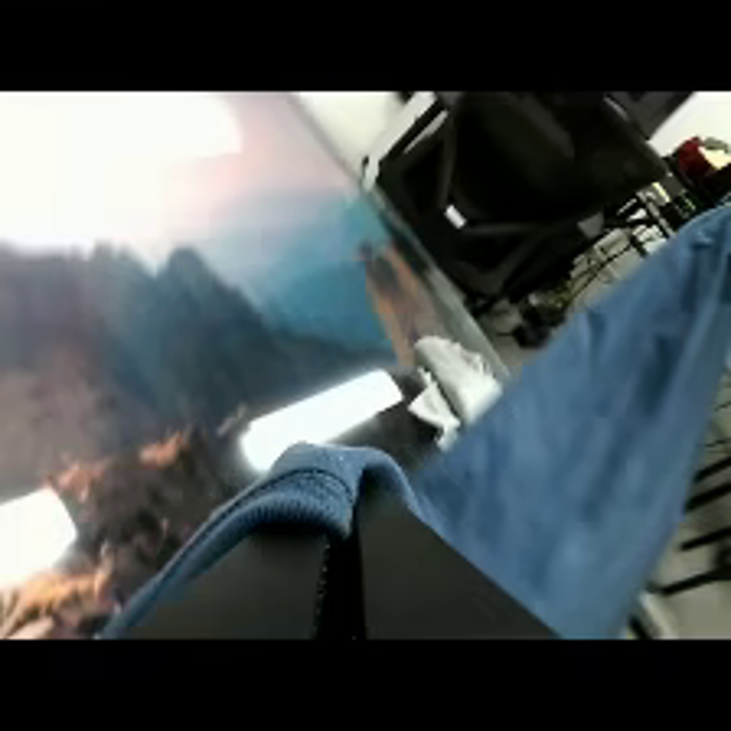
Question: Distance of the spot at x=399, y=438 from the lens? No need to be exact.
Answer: Roughly 97 centimeters.

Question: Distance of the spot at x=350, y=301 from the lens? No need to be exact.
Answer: Roughly 106 centimeters.

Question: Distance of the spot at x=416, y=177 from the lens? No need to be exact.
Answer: Roughly 207 centimeters.

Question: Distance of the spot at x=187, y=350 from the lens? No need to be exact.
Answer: Roughly 81 centimeters.

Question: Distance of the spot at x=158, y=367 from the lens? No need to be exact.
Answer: Roughly 77 centimeters.

